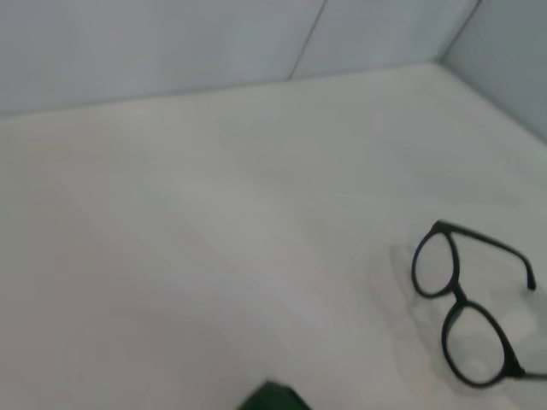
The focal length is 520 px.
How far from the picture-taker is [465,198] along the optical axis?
598 mm

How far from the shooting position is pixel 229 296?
37.1 cm

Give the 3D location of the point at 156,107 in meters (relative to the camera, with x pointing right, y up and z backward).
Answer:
(-0.107, 0.097, -0.503)

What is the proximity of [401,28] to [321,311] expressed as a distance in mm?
467

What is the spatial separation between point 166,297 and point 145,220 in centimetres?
7.1

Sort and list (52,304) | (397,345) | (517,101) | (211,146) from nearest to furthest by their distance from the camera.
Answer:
(52,304)
(397,345)
(211,146)
(517,101)

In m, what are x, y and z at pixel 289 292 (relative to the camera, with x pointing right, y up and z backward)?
(0.016, -0.065, -0.395)

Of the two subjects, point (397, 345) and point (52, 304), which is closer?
point (52, 304)

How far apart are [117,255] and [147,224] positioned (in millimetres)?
39

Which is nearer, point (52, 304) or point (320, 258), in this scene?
point (52, 304)

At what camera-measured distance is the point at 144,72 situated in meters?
0.47

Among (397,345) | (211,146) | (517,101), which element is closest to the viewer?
(397,345)

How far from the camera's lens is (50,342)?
0.30 metres

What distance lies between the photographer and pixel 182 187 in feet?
1.43

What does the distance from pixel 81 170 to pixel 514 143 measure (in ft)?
2.04

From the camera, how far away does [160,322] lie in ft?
1.10

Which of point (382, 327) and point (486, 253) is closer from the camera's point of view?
point (382, 327)

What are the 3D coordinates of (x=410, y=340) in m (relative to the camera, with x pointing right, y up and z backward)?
(0.111, -0.103, -0.406)

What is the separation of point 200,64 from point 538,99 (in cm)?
55.0

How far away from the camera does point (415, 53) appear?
0.81 m

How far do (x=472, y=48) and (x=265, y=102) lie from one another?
407mm

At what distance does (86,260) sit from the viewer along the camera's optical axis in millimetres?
350

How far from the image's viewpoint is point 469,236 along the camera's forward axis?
0.52 metres
